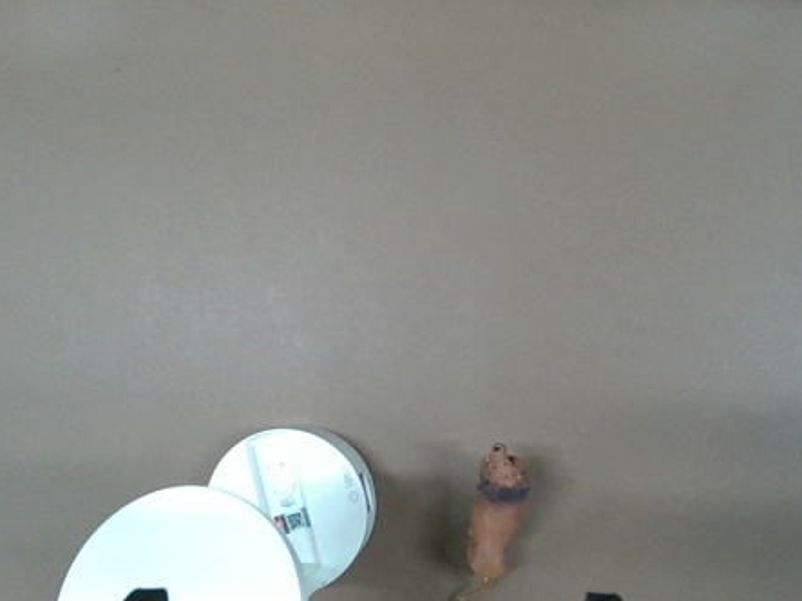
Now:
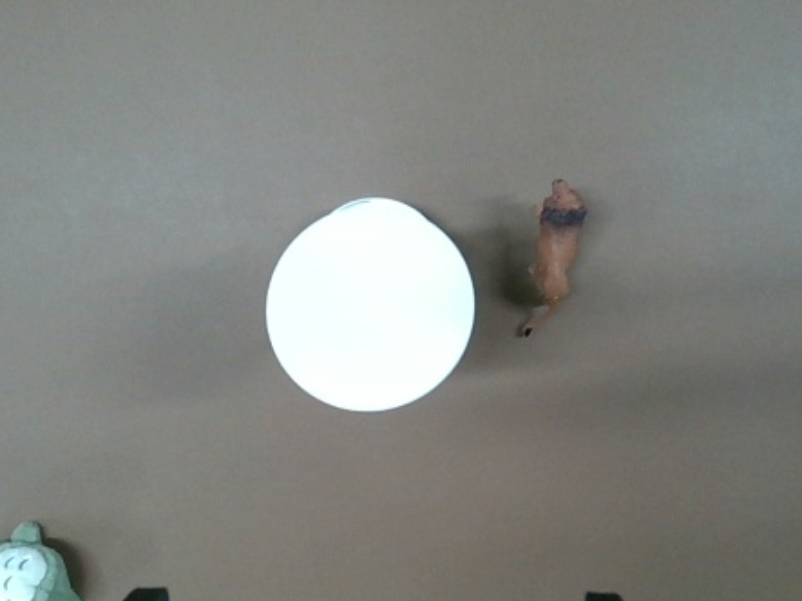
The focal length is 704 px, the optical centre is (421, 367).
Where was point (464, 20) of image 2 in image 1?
[428, 247]
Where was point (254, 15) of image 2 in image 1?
[209, 217]
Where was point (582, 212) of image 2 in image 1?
[521, 488]
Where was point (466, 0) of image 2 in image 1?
[432, 227]
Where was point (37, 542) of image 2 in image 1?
out of view
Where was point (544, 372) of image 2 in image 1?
out of view
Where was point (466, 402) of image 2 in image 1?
out of view
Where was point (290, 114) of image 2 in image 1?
[229, 322]
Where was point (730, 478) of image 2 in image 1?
out of view
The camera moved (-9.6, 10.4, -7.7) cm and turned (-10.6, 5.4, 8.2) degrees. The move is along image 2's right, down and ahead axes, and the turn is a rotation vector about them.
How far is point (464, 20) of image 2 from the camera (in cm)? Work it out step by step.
In image 1: (428, 247)
Lens distortion: small
Without the rotation = (428, 247) rotated by (10.6, -5.4, -8.2) degrees = (332, 112)
Shift in x = 332 - 464 = -132 px
Pixels from centre = 332 - 421 = -89 px
Depth = (focal length · move right - pixels from centre · move ahead) / shift = (704 · (-9.6) - (-89) · (-7.7)) / (-132) = (-6758.4 - 685.3) / (-132) = -7443.7 / (-132) = 56.4 cm
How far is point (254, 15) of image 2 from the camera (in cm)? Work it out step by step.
In image 1: (209, 217)
Lens distortion: small
Without the rotation = (209, 217) rotated by (10.6, -5.4, -8.2) degrees = (89, 106)
Shift in x = 89 - 254 = -165 px
Pixels from centre = 89 - 421 = -332 px
Depth = (focal length · move right - pixels from centre · move ahead) / shift = (704 · (-9.6) - (-332) · (-7.7)) / (-165) = (-6758.4 - 2556.4) / (-165) = -9314.8 / (-165) = 56.5 cm
